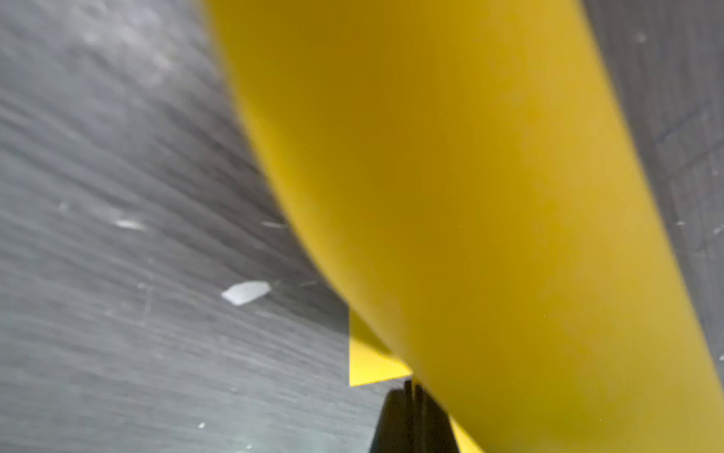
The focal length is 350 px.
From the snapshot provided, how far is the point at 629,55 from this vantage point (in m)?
0.057

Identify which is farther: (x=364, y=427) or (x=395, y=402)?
(x=364, y=427)

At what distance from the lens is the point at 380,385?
0.377ft

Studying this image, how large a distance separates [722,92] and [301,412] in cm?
13.5

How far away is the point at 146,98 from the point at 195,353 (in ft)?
0.193

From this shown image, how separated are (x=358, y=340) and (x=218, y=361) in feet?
0.113

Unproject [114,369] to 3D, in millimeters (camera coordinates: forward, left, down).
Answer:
(89, 55, 30)

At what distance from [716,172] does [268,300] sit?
114 mm

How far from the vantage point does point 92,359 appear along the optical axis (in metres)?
0.085

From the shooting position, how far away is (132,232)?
6.6cm

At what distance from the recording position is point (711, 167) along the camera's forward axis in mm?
77

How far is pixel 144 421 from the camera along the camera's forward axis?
4.11 inches

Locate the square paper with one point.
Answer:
(465, 182)

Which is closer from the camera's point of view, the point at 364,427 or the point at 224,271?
the point at 224,271

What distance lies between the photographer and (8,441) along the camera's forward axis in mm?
99

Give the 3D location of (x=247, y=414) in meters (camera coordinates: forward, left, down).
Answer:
(0.112, 0.033, 0.052)

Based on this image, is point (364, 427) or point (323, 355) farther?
point (364, 427)

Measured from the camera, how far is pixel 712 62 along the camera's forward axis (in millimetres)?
60
